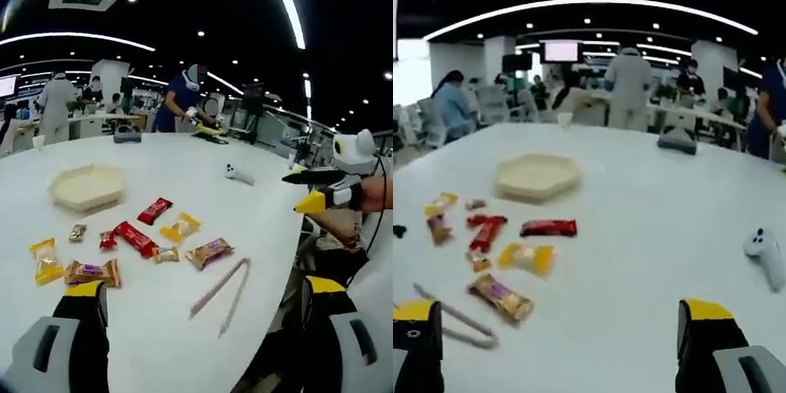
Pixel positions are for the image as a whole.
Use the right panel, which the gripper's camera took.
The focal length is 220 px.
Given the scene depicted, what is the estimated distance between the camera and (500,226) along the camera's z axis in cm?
36.3

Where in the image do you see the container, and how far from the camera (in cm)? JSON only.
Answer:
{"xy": [537, 176], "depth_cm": 54.1}

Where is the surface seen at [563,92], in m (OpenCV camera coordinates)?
(-0.284, -1.243, 2.438)

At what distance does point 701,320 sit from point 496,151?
2.592 feet

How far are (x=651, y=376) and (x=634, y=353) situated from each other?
0.035 metres

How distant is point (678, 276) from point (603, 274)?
11.2cm

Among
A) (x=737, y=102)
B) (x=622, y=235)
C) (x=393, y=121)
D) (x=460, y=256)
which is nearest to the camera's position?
(x=460, y=256)

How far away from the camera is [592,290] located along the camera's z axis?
0.884 ft

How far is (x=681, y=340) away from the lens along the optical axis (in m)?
0.082

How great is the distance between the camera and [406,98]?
333.0 centimetres

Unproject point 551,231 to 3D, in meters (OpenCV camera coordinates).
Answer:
(-0.062, 0.057, 0.359)

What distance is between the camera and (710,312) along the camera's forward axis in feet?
0.273

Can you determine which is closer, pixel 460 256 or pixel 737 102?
pixel 460 256

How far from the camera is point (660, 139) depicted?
2.841 ft

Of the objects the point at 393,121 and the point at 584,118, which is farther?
the point at 584,118

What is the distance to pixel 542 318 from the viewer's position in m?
0.225

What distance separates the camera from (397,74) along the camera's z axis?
9.588 feet

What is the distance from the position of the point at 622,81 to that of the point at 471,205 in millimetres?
2183
